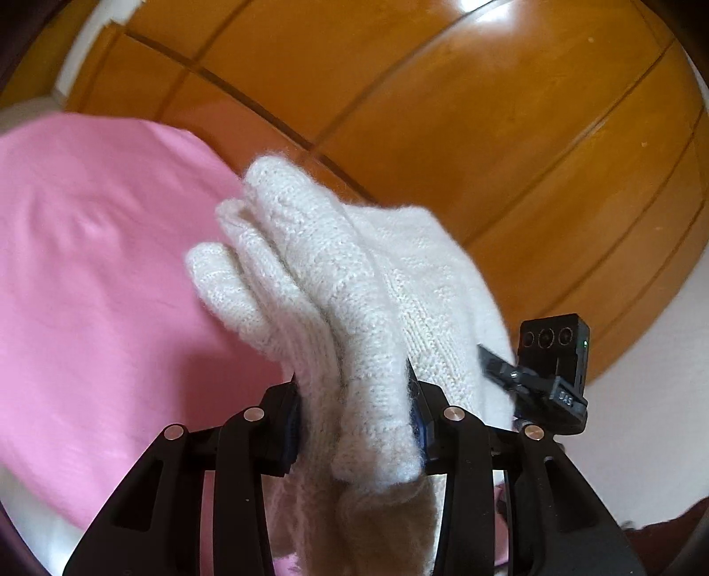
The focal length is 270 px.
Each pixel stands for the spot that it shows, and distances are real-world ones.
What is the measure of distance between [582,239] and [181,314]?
88.6cm

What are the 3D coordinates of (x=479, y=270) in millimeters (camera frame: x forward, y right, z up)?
(631, 313, 68)

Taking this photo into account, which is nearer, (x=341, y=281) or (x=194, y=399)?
(x=341, y=281)

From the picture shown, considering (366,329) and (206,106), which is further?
(206,106)

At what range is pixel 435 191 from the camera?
519mm

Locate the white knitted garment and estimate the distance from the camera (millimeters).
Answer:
(355, 288), 97 millimeters

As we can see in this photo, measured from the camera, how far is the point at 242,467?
5.6 centimetres

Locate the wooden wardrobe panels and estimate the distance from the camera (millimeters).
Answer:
[443,133], 441 millimeters

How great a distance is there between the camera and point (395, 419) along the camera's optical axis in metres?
0.077

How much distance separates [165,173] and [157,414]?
0.350 m

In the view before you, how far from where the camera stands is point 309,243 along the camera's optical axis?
101 millimetres

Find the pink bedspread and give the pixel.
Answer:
[97, 266]

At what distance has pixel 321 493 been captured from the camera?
82 millimetres

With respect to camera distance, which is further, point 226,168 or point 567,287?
point 567,287

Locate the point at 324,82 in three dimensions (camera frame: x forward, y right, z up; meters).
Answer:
(0.381, -0.052, 0.385)

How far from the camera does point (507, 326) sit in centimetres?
75.2

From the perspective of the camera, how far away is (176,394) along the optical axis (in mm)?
175

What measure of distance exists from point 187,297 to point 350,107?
422mm

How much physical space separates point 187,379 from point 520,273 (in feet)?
2.444

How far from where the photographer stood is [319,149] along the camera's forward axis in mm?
470
